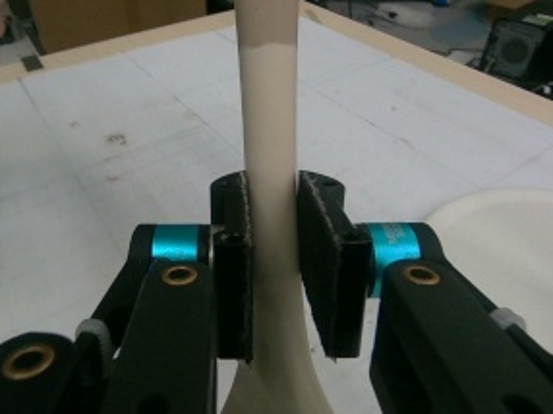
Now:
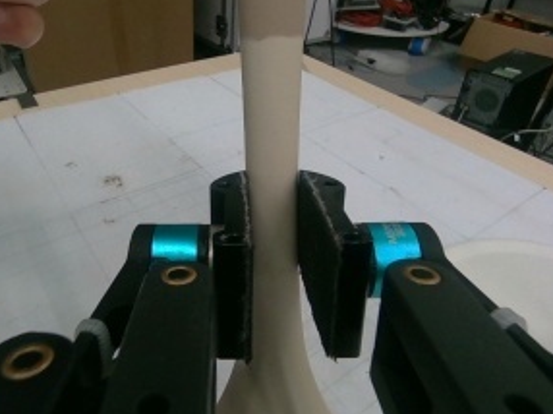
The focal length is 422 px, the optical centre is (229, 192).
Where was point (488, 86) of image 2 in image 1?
[517, 35]
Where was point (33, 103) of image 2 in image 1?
[39, 65]
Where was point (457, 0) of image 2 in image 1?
out of view
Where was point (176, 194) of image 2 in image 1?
[180, 150]
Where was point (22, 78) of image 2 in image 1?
[33, 43]
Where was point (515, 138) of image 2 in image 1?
[545, 90]
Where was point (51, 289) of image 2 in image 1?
[55, 245]
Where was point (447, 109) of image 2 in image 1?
[472, 62]
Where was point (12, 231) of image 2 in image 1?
[17, 190]
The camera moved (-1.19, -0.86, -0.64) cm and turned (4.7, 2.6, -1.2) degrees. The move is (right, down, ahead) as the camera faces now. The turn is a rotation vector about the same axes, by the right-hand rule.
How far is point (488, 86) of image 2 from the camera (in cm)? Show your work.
Same point in image 1: (517, 35)
Lens distortion: small
Without the rotation = (517, 35) rotated by (-4.7, -2.6, 1.2) degrees = (486, 83)
Disparity in y = 83 − 86 = -3 px, too small to triangulate
Depth by eye ≈ 151.2 cm
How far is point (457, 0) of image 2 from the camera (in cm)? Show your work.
Same point in image 1: out of view, so can't triangulate
Depth by eye ≈ 299.3 cm
